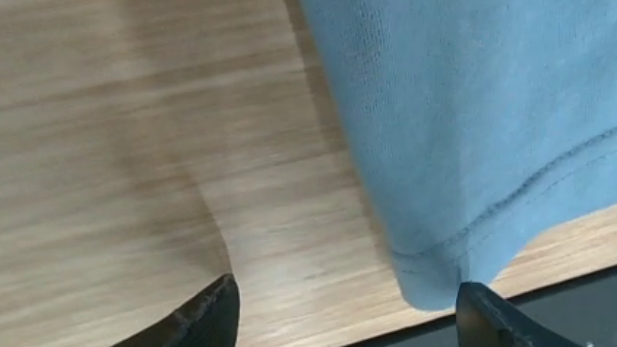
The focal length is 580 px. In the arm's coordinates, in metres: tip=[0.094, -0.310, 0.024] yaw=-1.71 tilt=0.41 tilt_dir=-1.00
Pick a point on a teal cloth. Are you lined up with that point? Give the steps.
Teal cloth: pixel (549, 44)
Where the gripper would land: (335, 261)
Gap right in the image ≈ 0.052 m
Gap up in the image ≈ 0.058 m
Image right, in the arm's axes = (cos(yaw), sin(yaw)) = (cos(-1.71), sin(-1.71)) = (-0.139, -0.990)
Image up, in the arm's axes = (-sin(yaw), cos(yaw)) = (0.990, -0.139)
Move = gap right × image right + gap up × image up = 0.052 × (-0.139, -0.990) + 0.058 × (0.990, -0.139) = (0.050, -0.060) m
New position = tip + move = (0.094, -0.310) + (0.050, -0.060) = (0.144, -0.370) m
Length of the move = √(0.050² + (-0.060)²) = 0.078 m
Lined up (within 0.02 m)? 0.078 ≥ 0.02, so no
